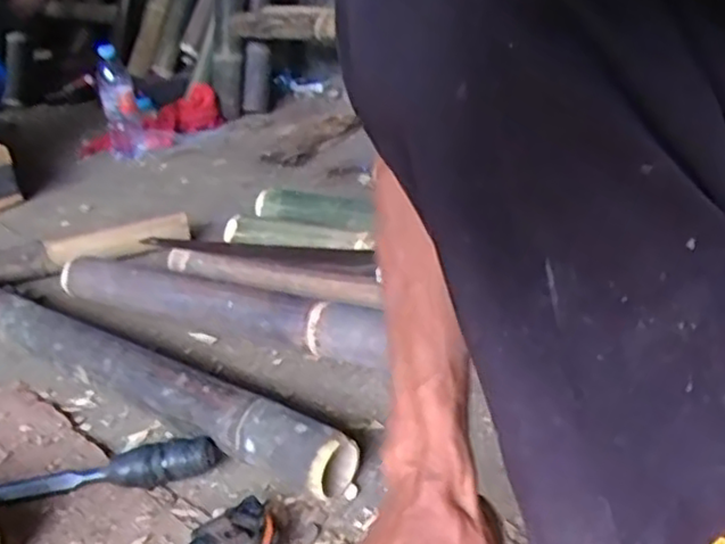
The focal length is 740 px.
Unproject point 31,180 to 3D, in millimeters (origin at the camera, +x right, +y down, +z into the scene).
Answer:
(-559, -154, 1243)

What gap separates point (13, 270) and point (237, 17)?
71.2 cm

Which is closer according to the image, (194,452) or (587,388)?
(587,388)

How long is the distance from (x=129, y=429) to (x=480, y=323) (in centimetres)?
58.3

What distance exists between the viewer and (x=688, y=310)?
22.2cm

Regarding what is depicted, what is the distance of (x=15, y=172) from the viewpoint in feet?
4.101

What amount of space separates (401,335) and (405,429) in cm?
5.0

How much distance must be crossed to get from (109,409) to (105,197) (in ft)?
2.239

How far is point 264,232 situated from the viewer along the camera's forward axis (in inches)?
38.55

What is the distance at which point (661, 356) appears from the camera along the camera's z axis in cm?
23.8

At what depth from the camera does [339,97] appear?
1.682m

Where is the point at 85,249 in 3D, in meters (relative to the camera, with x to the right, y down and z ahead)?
(-0.370, -0.030, 0.986)

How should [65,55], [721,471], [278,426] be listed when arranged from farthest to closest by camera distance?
[65,55]
[278,426]
[721,471]

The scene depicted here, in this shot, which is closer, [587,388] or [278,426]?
[587,388]

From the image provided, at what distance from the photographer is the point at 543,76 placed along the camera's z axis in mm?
178

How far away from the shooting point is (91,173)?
4.555ft

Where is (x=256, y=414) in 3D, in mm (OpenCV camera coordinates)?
(-91, 123, 634)

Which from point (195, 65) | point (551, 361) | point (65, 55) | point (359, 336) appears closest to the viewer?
point (551, 361)

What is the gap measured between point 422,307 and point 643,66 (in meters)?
0.232

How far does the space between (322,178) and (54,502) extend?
790 mm

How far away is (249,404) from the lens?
642mm

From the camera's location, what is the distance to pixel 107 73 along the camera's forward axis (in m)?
1.275

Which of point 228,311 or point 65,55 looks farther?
point 65,55
